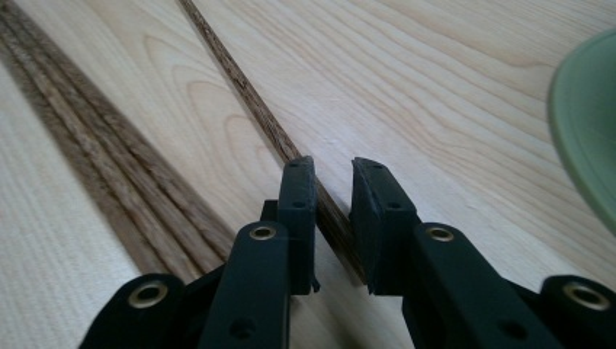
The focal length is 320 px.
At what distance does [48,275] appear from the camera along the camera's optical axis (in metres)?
0.103

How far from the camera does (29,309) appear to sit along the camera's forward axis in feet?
0.321

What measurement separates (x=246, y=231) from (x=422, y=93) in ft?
0.351

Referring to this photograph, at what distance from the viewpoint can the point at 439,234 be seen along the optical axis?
7.0 cm

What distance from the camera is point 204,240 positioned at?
10.5 centimetres

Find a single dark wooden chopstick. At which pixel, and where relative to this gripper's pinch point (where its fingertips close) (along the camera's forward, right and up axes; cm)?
(249,102), offset (2.7, -3.5, 3.8)

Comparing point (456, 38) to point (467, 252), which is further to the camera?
point (456, 38)

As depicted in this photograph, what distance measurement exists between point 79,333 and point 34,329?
0.014 meters

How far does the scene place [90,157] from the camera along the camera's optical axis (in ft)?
0.398

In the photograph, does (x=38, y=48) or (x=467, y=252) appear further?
(x=38, y=48)

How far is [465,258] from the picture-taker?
0.061 metres

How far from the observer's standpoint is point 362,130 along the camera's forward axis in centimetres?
13.1

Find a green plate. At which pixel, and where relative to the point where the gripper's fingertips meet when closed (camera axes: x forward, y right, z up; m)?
(589, 122), offset (0.013, 0.103, 0.027)

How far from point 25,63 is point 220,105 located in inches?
3.98

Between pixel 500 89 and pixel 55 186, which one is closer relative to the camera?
pixel 55 186

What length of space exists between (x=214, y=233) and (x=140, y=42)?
0.119m

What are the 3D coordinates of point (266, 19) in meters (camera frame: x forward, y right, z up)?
(0.170, -0.022, 0.084)

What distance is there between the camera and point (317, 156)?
12.5cm

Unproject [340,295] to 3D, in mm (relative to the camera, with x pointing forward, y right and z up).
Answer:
(98, 10, -38)
